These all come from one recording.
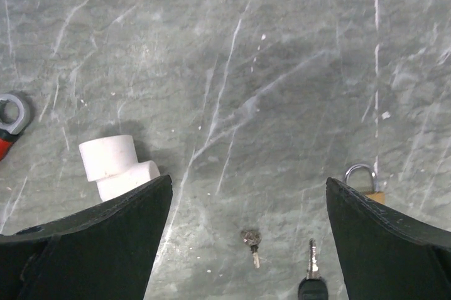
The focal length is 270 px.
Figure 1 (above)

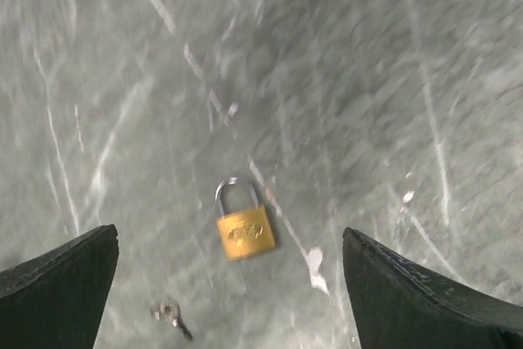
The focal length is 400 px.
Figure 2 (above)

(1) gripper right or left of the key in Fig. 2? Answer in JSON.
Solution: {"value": "right"}
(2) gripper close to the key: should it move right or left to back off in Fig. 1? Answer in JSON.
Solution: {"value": "left"}
